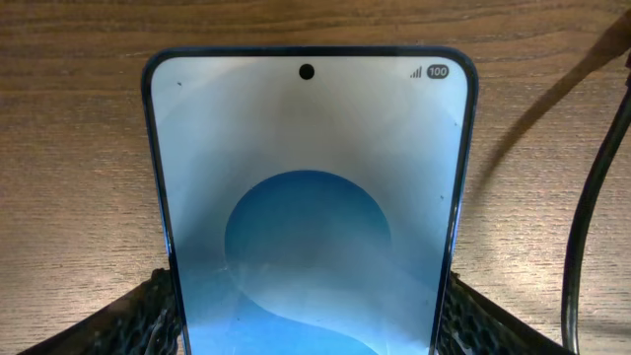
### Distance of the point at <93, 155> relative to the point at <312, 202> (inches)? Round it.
approx. 4 inches

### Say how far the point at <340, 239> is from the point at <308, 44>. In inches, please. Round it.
approx. 3 inches

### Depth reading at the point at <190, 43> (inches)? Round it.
approx. 5 inches

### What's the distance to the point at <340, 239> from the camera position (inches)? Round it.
approx. 3 inches

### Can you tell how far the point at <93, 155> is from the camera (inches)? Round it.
approx. 5 inches

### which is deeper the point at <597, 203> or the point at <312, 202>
the point at <597, 203>

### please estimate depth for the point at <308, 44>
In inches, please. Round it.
approx. 5 inches

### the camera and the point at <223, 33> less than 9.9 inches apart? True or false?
true

